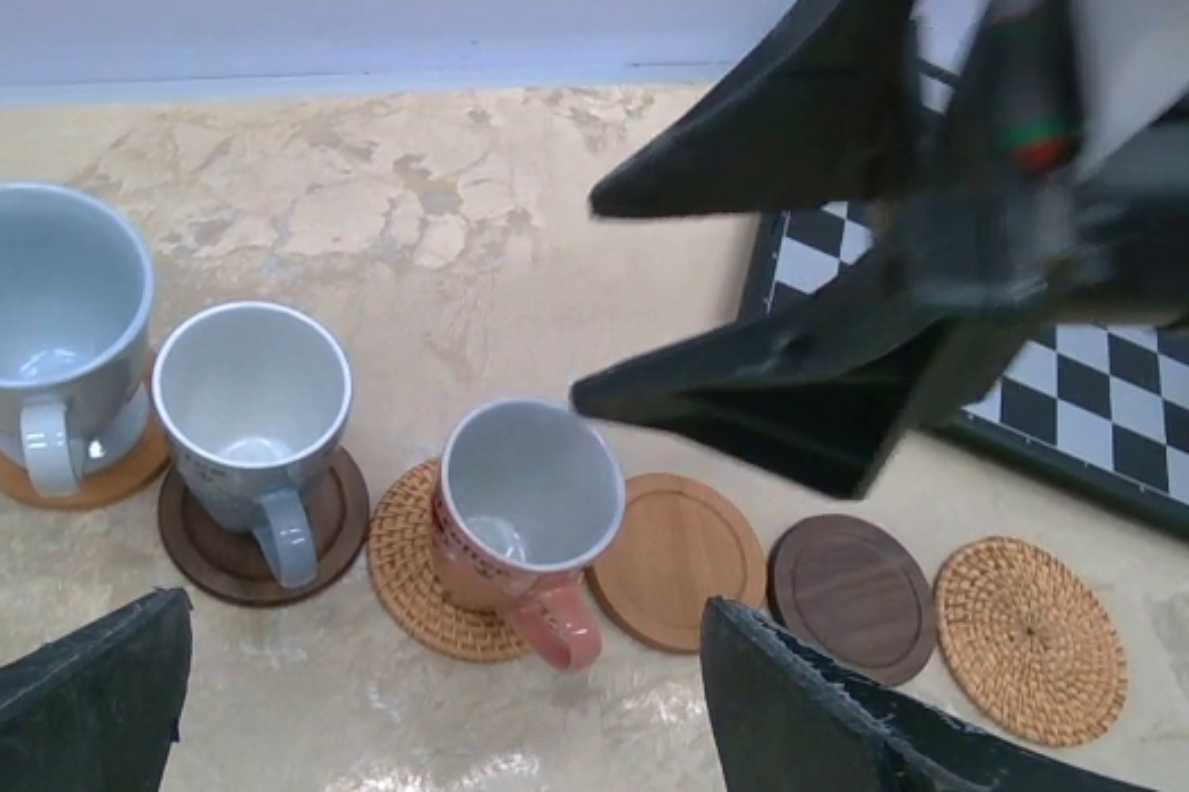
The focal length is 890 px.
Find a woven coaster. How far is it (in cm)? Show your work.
Location: (1033, 639)
Opposite edges: (946, 561), (1111, 725)
Span in the image = sqrt((1111 - 946)^2 + (725 - 561)^2) = 233 px
Actual span: about 10.9 cm
Distance from the camera = focal length * actual span / span in the image = 890 * 10.9 / 233 = 41.6 cm
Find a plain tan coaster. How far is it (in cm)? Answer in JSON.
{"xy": [671, 562], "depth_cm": 41.5}
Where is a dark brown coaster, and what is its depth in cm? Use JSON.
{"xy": [207, 551], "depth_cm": 36.9}
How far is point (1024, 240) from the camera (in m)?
0.142
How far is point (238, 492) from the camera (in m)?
0.311
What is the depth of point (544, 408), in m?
0.328
